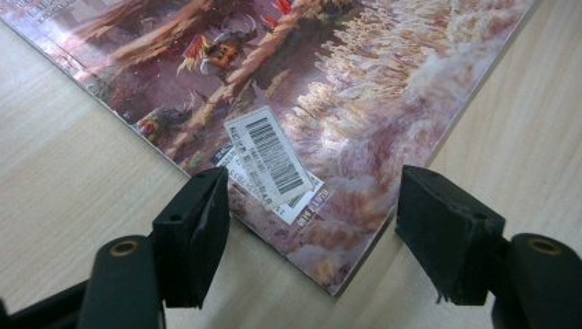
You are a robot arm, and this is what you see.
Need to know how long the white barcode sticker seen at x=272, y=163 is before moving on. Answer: 37 mm
